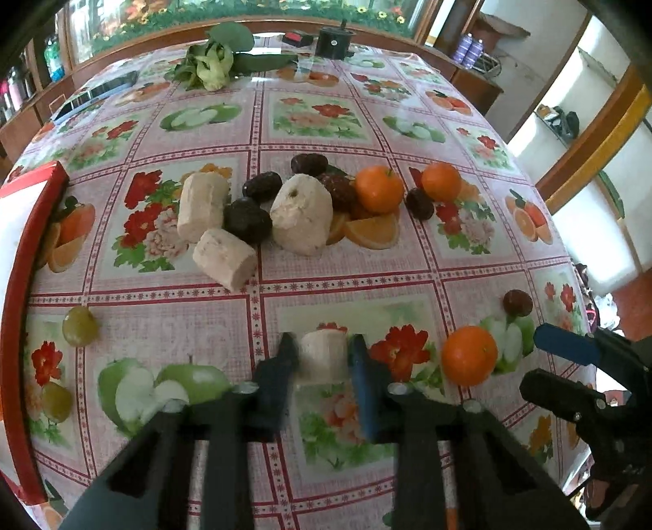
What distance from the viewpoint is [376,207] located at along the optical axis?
0.526ft

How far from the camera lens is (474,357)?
0.11 m

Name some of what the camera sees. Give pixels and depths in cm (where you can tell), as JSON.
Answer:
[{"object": "pale banana chunk", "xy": [323, 356], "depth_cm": 10.0}, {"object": "fruit-print tablecloth", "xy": [408, 261], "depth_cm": 16.2}, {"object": "red-rimmed tray", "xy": [14, 285]}]

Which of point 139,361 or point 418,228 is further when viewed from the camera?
point 418,228

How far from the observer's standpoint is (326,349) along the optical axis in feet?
0.33

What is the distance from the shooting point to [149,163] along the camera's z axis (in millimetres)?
156

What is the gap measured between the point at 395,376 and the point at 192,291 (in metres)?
0.12

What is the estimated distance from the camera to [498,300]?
165mm

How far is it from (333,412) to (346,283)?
0.241 feet

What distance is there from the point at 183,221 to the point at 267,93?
205 mm

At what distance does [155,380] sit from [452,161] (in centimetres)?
31.9

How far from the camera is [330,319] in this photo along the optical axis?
0.444 feet

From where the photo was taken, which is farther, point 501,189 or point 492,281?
point 501,189

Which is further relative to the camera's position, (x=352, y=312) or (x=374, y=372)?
(x=352, y=312)

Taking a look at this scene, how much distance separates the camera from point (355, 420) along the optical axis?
11.4cm

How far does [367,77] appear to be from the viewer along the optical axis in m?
0.30

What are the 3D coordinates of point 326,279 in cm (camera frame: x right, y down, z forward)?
(0.1, 0.2, 14.5)

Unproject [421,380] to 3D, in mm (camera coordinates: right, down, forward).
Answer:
(57, 61, 130)
